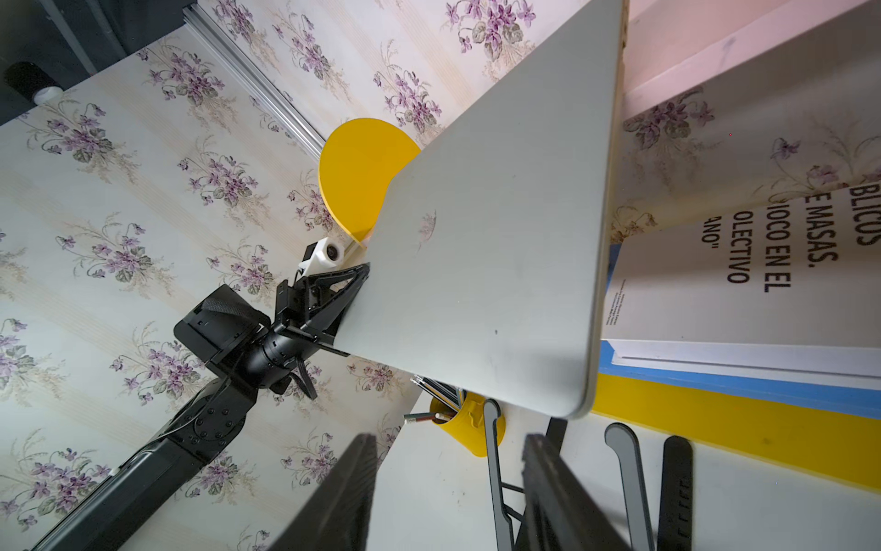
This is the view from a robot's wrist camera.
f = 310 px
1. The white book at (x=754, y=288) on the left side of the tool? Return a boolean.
False
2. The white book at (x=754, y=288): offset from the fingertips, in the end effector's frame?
26.5 centimeters to the right, 4.0 centimeters down, 17.1 centimeters forward
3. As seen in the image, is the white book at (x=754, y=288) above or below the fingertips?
Above
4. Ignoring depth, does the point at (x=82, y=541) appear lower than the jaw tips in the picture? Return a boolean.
True
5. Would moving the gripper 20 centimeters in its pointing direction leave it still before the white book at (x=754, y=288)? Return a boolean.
False
